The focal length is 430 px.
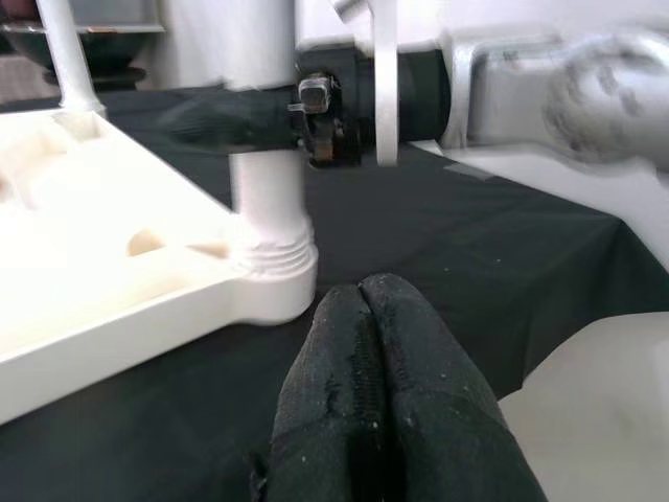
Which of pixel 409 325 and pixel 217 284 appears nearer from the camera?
pixel 409 325

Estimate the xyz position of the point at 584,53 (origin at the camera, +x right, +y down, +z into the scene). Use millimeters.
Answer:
(103, -82, 178)

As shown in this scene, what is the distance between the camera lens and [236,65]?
0.20m

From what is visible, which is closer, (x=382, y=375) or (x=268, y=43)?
(x=382, y=375)

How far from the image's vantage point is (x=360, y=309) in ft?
0.26

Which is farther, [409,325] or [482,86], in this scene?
[482,86]

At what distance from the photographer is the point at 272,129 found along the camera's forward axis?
0.651 feet

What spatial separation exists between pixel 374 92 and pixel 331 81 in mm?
19

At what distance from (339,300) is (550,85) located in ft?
0.52

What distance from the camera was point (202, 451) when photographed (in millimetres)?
189

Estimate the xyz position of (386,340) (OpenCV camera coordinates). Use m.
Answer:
(0.008, 0.015, 0.072)

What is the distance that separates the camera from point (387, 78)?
0.613 ft

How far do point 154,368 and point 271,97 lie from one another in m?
0.15

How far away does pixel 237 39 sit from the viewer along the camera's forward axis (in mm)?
193

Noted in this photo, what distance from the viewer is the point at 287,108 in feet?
0.64

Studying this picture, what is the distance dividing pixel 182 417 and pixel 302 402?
0.17 metres

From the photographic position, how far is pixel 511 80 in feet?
0.62

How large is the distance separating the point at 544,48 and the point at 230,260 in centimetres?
19.2

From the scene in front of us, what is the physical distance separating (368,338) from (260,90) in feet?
0.52

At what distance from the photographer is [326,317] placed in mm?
79

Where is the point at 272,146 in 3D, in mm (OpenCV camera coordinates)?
(-32, -50, 207)
